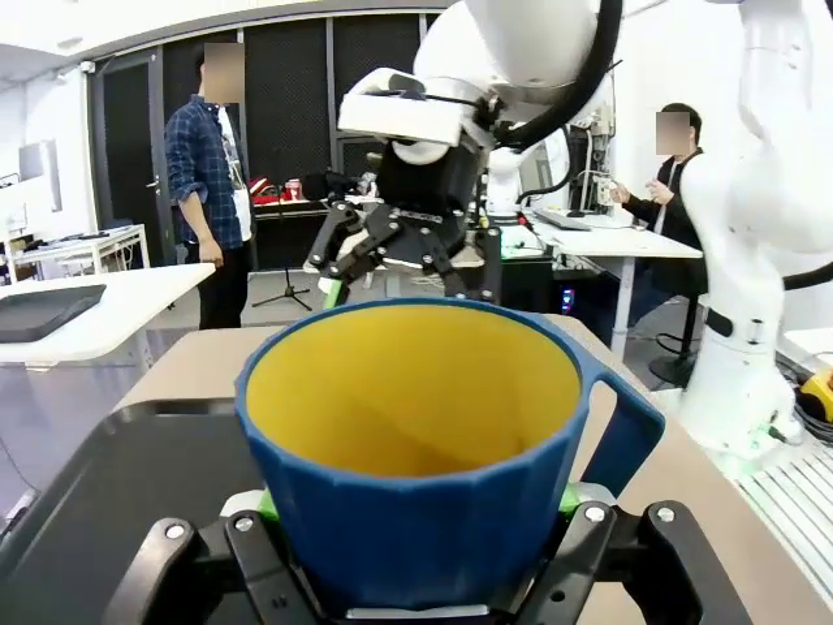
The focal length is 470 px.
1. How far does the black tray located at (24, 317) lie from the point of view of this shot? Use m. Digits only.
0.735
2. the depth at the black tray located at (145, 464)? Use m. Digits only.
0.360
